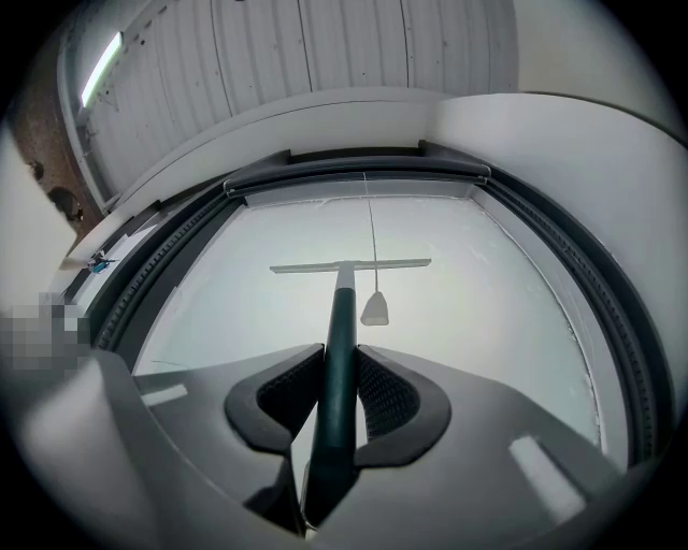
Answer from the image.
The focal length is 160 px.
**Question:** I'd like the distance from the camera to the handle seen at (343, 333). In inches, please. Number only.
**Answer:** 4.4

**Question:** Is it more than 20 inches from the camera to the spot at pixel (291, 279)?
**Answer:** no

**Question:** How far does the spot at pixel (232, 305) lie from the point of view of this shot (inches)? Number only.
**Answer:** 8.8

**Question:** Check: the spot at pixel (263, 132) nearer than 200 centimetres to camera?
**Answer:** yes

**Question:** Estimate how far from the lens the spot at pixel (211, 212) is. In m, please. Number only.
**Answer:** 0.355

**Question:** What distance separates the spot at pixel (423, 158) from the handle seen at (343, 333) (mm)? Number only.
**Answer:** 482

